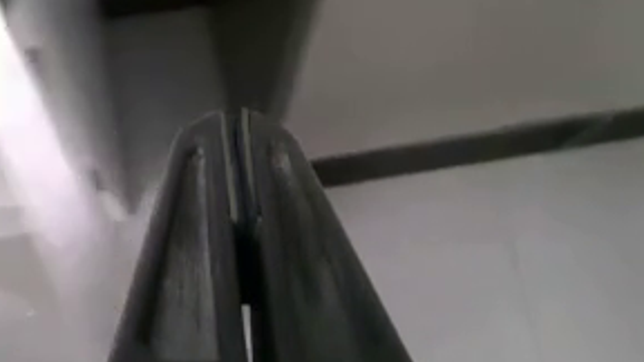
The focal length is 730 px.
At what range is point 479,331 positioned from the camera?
1.063 meters

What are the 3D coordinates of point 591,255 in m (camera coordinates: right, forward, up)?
(0.369, 1.117, -0.104)

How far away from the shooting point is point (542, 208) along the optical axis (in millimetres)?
1118

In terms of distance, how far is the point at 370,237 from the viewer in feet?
3.450

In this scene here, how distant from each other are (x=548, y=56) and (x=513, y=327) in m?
0.484

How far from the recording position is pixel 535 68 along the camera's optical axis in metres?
0.726

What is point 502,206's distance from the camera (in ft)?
3.637

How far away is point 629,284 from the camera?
1.118 m

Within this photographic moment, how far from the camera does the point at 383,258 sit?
1053 mm

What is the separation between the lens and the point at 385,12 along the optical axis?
1.736ft

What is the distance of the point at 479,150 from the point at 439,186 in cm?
10.7

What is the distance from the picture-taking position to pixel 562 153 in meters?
1.128

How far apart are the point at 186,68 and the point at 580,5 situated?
63.7 centimetres

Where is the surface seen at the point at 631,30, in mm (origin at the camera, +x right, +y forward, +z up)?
(262, 694, 131)

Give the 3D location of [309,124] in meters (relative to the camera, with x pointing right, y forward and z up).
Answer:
(-0.015, 0.735, 0.057)
